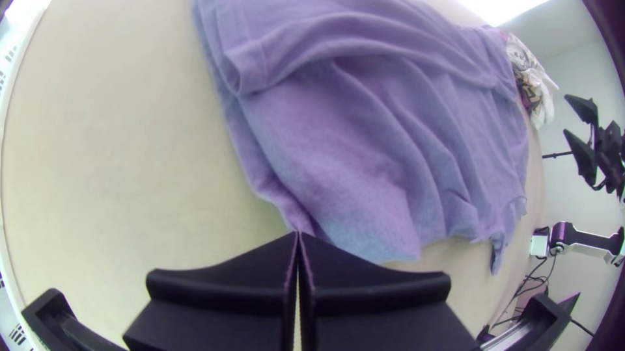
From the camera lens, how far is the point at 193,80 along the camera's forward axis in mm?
132

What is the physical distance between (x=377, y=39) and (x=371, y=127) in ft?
0.29

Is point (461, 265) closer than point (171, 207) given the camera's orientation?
No

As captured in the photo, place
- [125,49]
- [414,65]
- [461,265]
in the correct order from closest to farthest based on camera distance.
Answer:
[125,49] < [414,65] < [461,265]

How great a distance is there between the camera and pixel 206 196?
13.0cm

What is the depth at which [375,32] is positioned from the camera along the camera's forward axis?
0.16m

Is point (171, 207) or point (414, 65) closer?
point (171, 207)

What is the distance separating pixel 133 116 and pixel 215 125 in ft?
0.20

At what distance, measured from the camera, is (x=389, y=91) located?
0.16 metres

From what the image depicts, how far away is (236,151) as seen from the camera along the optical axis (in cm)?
13.5

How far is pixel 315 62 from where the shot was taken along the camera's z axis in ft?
0.47

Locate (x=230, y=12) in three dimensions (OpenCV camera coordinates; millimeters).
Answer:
(-49, -124, 127)

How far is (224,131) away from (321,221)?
8.3cm

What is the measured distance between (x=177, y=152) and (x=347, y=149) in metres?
0.11

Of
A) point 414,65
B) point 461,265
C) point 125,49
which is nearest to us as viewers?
point 125,49

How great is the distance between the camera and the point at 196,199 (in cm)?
12.8

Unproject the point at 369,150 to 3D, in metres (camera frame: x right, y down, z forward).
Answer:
(0.050, -0.021, 0.149)

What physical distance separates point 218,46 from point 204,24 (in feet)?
0.10

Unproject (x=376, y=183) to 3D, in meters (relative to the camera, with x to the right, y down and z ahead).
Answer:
(0.054, 0.002, 0.145)

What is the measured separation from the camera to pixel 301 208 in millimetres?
132

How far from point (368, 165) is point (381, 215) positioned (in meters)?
0.04

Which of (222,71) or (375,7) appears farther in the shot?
(375,7)

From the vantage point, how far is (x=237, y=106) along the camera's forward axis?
13.5cm
